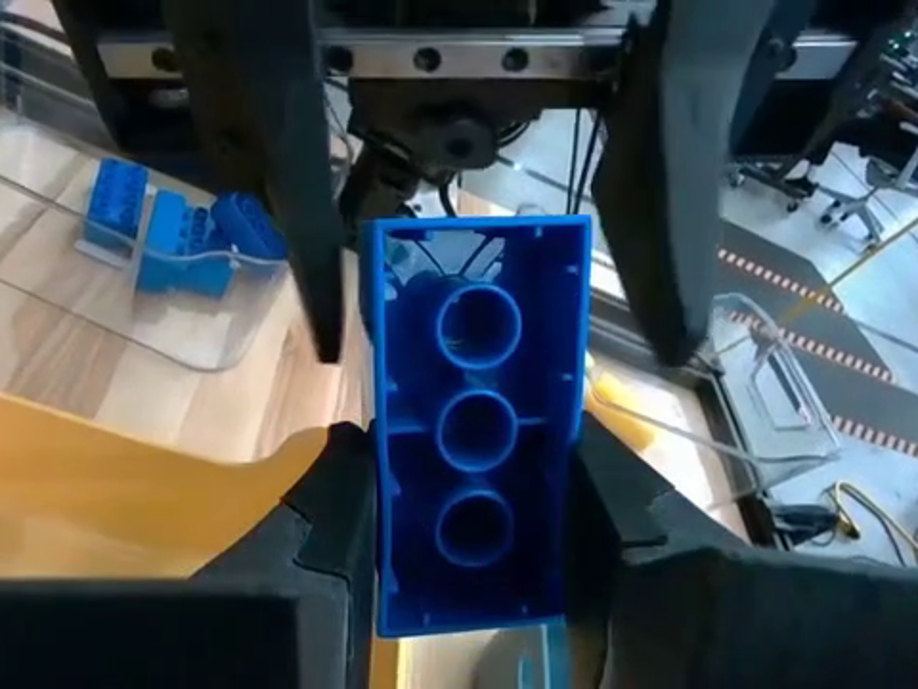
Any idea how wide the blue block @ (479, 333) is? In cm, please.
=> My estimate is 3.0 cm.
